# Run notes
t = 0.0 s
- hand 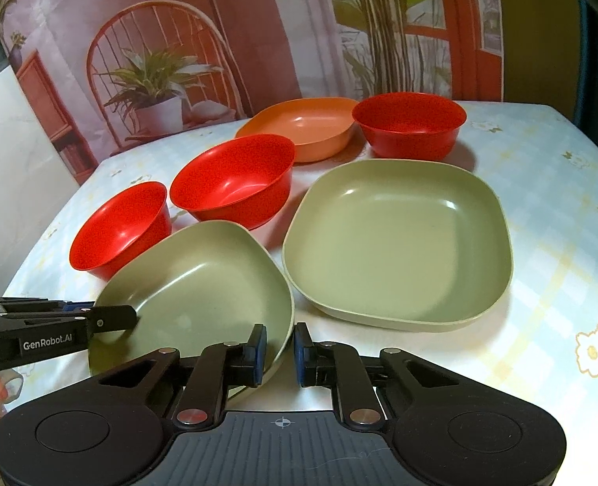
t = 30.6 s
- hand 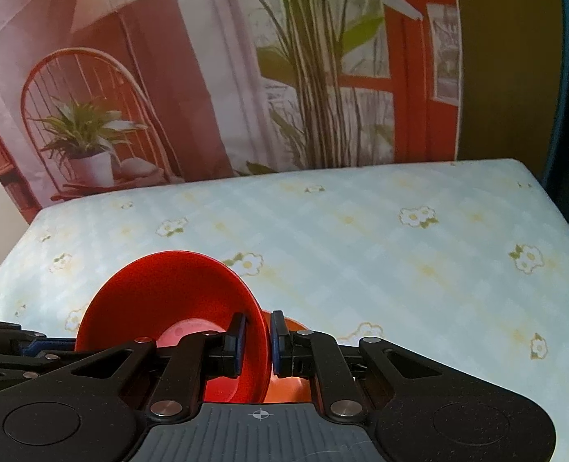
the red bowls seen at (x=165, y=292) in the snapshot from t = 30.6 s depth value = 16.7 centimeters
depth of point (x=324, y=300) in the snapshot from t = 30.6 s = 27.4 centimeters
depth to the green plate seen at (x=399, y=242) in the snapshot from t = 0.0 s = 20.3 centimeters
